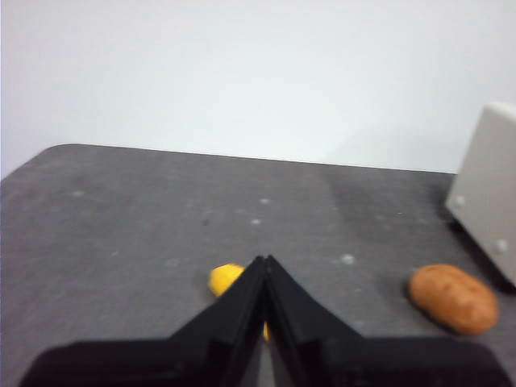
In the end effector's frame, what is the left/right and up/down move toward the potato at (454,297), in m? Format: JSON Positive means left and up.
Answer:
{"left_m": -0.200, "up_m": -0.168}
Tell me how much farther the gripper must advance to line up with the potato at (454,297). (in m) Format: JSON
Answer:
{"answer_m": 0.222}
